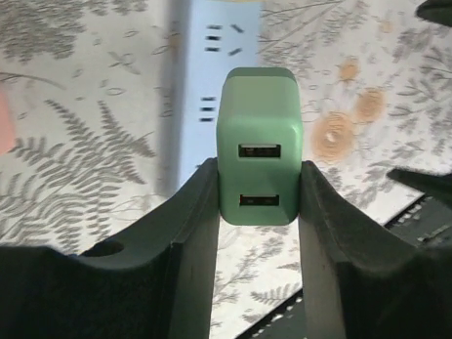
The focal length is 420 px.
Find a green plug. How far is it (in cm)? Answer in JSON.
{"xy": [258, 123], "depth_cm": 12.0}
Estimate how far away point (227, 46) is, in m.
0.25
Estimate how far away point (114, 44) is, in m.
0.24
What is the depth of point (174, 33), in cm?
26.0
